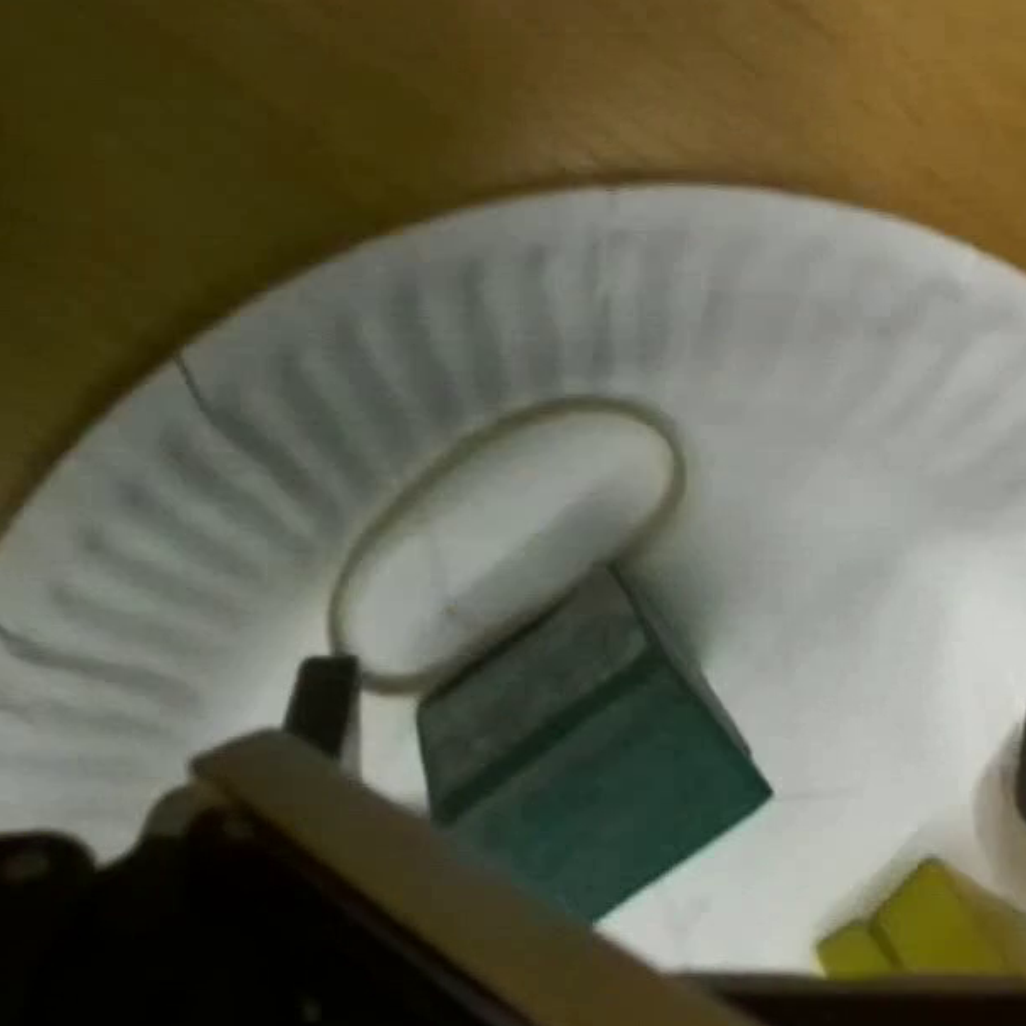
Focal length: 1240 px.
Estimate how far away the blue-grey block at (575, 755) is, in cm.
18.2
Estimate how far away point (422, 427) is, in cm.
18.4
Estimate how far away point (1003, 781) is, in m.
0.210
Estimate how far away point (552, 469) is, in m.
0.186
